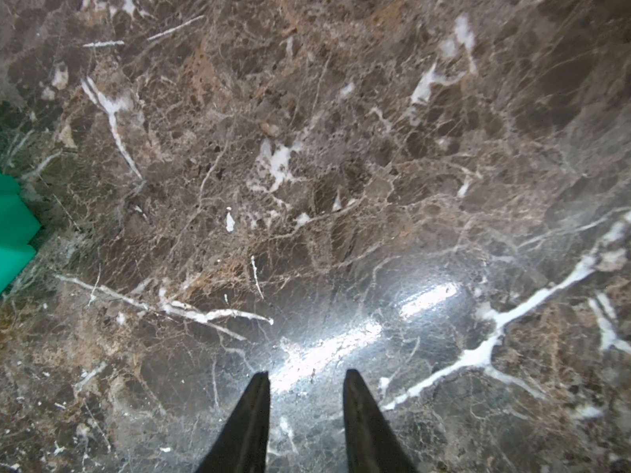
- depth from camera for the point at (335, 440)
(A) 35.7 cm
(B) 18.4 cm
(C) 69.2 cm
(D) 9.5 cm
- B
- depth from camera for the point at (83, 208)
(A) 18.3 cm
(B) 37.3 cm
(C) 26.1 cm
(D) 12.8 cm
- A
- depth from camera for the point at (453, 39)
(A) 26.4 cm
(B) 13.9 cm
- B
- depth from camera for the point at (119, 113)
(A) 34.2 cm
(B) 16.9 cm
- B
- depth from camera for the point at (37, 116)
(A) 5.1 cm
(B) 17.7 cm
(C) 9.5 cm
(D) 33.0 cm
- B
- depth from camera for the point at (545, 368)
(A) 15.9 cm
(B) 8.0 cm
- A
